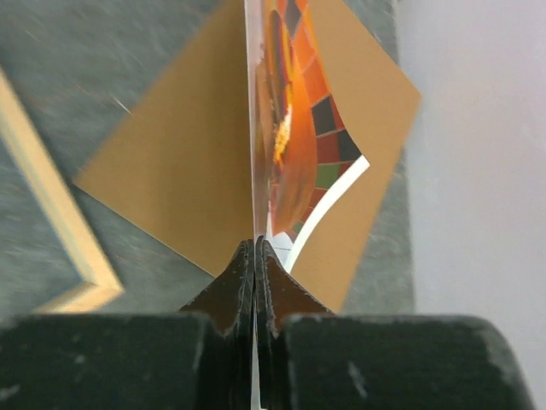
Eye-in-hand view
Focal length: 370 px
Query: Camera-to-point [159, 260] range?
Result: 12.7 inches.
Query: I'd like the distance from the camera to point [439, 178].
Result: 21.2 inches.
Query: hey which is further back, point [12, 131] or point [284, 298]
Result: Point [12, 131].
Query: Depth to point [55, 114], please.
Result: 11.5 inches.
